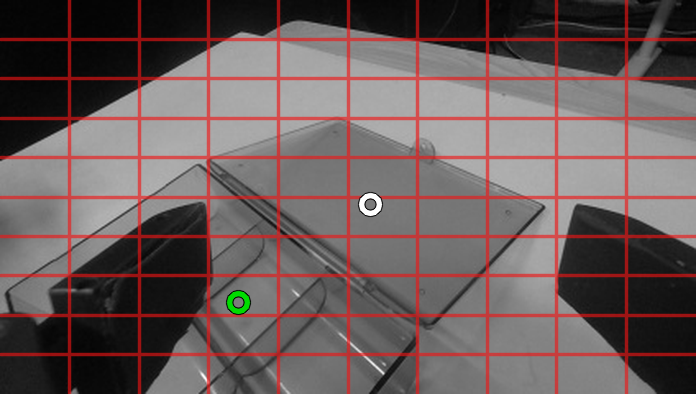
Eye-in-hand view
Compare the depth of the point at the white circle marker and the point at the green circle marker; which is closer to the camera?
The point at the green circle marker is closer to the camera.
